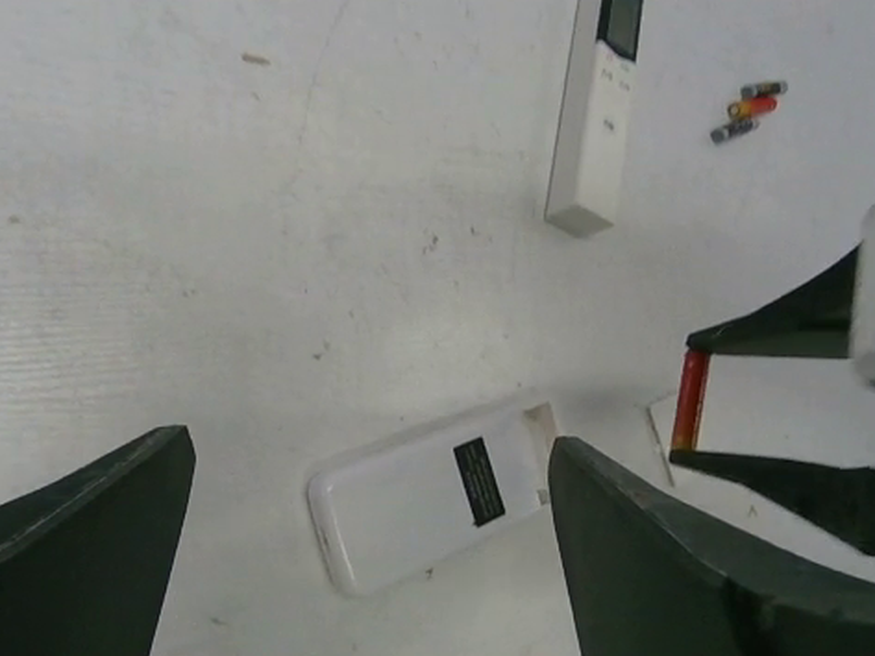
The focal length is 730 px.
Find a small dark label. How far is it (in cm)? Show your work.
Position in the image: (472, 457)
Edges: (468, 443), (490, 519)
Size in pixels = √((490 - 468)² + (519 - 443)²) = 79 px
Real size ≈ 3.5 cm
Distance from the camera = focal length · real size / size in pixels = 730 · 3.5 / 79 = 32.3 cm
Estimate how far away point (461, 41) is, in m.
0.371
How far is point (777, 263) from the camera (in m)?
0.481
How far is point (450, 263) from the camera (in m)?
0.350
